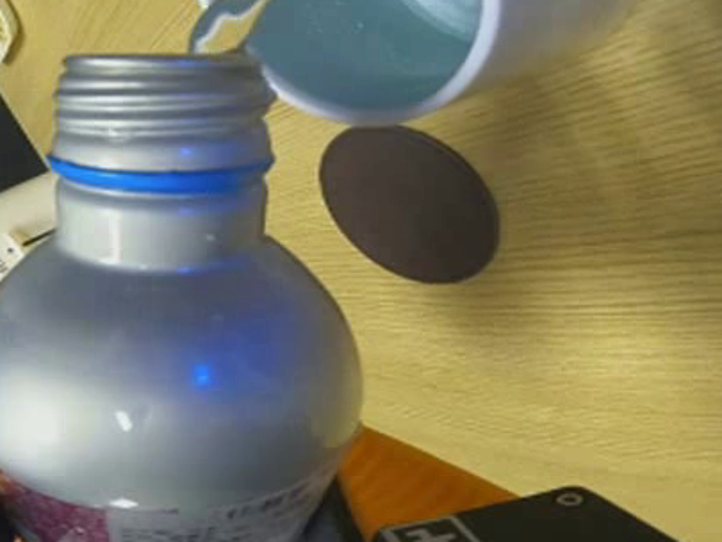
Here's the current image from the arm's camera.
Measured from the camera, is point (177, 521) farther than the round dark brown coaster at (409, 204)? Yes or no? no
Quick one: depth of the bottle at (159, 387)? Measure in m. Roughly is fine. 0.07 m
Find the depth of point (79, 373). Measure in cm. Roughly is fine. 7 cm
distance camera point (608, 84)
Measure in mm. 143 mm
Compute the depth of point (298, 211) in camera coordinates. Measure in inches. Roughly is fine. 10 in
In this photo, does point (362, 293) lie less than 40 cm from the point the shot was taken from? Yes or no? yes
